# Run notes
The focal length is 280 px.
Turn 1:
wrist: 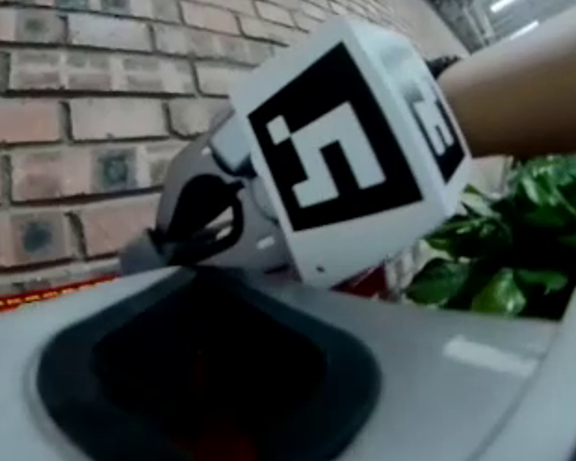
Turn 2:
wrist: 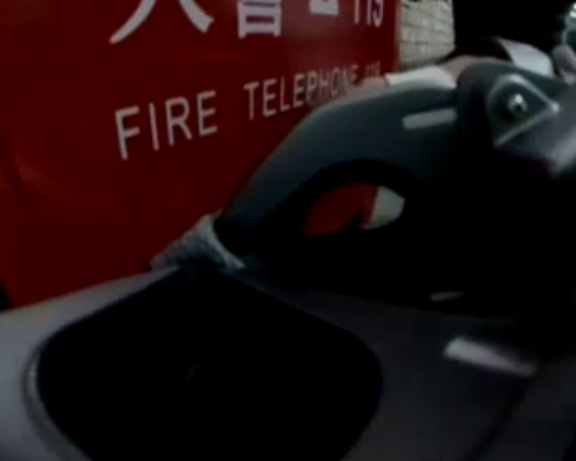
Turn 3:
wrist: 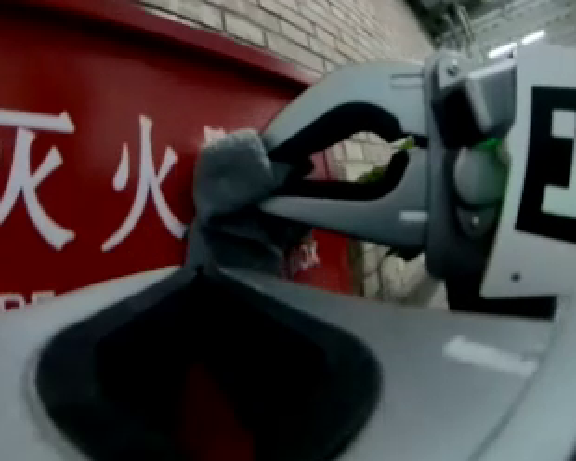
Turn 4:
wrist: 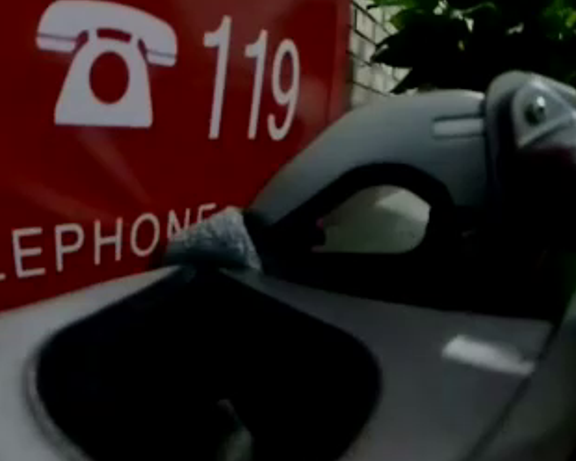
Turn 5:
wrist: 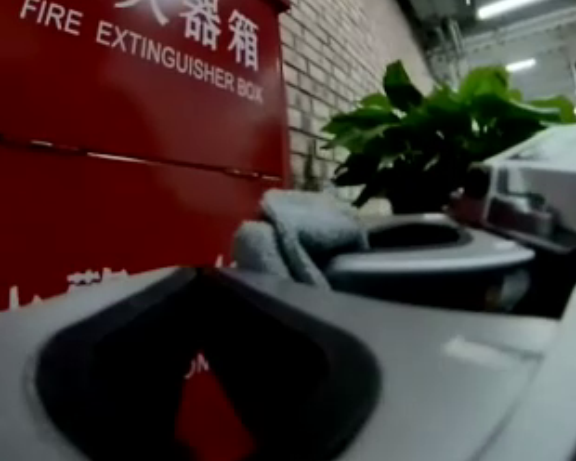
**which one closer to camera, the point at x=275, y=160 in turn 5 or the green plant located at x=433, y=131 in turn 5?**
The point at x=275, y=160 in turn 5 is the nearer one.

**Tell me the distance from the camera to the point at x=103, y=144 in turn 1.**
I'd estimate 9 inches.

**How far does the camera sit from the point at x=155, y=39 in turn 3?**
That's 5 inches.

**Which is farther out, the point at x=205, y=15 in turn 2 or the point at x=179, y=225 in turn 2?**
It would be the point at x=179, y=225 in turn 2.

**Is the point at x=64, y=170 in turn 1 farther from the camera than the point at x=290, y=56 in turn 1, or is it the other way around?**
It's the point at x=64, y=170 in turn 1.

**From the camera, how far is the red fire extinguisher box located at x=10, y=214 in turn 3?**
I'd estimate 3 inches.

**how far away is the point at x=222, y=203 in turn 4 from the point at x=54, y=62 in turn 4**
Looks like 4 inches.

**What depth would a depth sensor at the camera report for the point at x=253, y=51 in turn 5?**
10 inches or so.

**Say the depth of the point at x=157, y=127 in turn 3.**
Close to 5 inches.

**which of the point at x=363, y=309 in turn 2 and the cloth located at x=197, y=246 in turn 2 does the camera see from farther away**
The cloth located at x=197, y=246 in turn 2, by depth.

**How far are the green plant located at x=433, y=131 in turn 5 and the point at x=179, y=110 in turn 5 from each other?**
Roughly 18 inches.

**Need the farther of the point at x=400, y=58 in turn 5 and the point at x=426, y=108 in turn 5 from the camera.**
Probably the point at x=400, y=58 in turn 5.

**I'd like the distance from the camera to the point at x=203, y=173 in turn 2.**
Approximately 4 inches.

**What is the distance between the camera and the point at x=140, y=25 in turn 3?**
Around 4 inches.

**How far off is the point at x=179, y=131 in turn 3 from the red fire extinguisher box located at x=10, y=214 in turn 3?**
About 4 inches, straight-line.

